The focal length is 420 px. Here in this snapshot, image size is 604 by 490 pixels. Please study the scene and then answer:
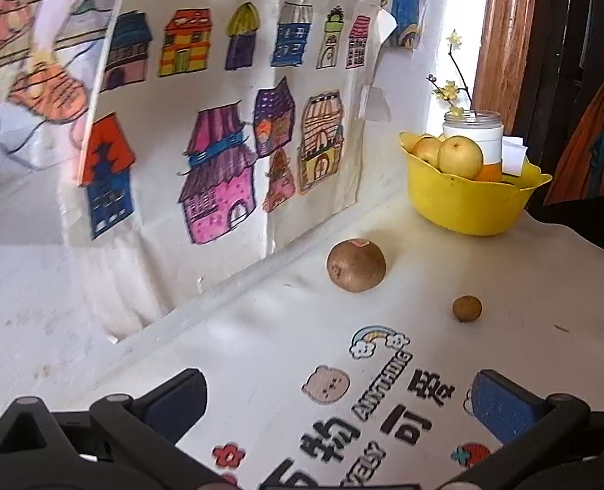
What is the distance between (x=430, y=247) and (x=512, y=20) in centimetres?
38.1

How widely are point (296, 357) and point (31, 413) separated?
0.900 feet

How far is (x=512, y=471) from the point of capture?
0.058 m

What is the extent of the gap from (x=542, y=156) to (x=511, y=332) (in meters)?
0.590

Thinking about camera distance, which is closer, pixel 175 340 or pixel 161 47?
pixel 161 47

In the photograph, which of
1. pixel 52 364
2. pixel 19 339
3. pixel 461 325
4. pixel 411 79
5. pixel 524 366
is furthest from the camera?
pixel 411 79

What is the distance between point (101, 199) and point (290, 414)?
203 mm

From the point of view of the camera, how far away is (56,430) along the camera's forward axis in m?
0.073

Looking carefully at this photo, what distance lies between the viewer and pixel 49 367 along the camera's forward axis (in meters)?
0.255

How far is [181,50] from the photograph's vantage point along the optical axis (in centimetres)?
25.2

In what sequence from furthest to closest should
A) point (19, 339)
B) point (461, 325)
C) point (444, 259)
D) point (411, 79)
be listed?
point (411, 79) → point (444, 259) → point (461, 325) → point (19, 339)

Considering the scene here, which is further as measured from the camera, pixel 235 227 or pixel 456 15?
pixel 456 15

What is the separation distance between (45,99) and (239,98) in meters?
0.157

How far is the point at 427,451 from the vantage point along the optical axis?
0.261m

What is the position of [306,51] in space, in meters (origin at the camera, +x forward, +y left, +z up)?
(0.361, -0.001, 0.182)

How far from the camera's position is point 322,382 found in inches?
12.48

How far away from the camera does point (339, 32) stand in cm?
38.5

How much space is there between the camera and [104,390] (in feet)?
0.938

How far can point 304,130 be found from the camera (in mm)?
402

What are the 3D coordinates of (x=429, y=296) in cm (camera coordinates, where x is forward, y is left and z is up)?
(42.0, -13.3, -5.4)

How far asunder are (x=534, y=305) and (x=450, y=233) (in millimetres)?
161

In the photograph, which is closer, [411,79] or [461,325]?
[461,325]

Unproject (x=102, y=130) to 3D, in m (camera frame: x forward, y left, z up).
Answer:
(0.233, 0.126, 0.073)
